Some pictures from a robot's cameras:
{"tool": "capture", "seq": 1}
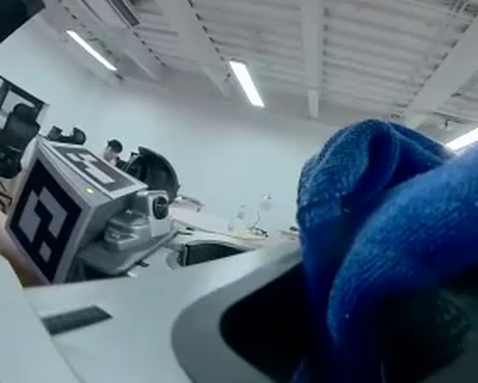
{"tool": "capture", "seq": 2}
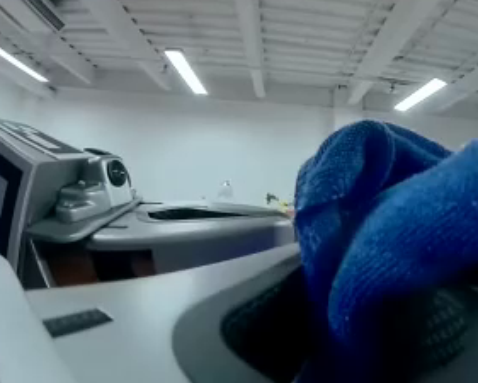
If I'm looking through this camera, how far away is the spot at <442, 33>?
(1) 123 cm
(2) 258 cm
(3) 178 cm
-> 3
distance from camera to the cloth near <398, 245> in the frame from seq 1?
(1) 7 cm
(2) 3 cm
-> 1
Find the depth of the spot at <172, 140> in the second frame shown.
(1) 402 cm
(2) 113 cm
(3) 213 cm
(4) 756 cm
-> 1
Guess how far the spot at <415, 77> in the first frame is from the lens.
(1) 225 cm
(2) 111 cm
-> 1
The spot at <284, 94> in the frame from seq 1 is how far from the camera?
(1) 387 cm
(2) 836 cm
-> 1
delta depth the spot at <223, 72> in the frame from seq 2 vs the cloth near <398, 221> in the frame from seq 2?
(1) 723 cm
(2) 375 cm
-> 2
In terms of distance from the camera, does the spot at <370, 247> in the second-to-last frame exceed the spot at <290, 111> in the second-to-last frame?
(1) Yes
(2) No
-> 2
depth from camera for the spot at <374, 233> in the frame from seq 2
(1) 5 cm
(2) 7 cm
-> 2
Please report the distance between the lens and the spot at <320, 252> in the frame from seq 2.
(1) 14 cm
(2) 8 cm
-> 2
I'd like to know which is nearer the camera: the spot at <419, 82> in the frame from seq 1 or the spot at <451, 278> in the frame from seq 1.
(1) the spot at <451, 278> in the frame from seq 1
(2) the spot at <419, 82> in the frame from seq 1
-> 1
